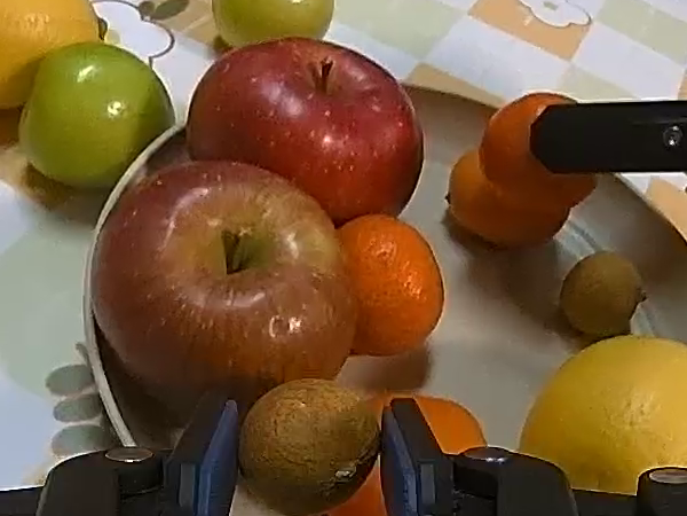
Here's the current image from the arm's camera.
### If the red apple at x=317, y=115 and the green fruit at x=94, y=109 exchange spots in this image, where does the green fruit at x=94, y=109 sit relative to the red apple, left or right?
right

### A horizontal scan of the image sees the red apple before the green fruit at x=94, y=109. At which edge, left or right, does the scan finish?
left

